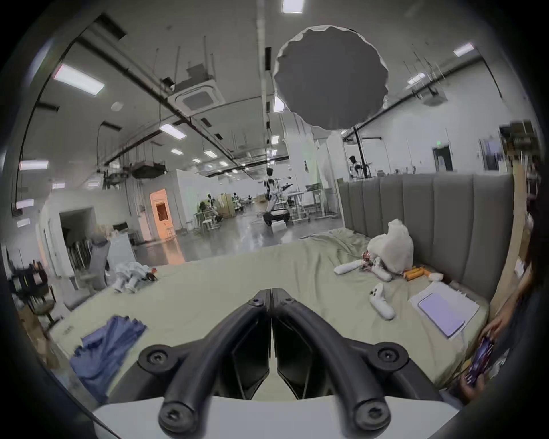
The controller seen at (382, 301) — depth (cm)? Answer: 36.9 cm.
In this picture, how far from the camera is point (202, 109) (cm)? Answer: 301.7 cm.
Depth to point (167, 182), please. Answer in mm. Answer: 6067 mm.
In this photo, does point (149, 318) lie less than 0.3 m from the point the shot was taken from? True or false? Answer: False.
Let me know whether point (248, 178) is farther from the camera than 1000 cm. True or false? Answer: False.
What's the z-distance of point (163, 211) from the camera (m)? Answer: 6.145 m.
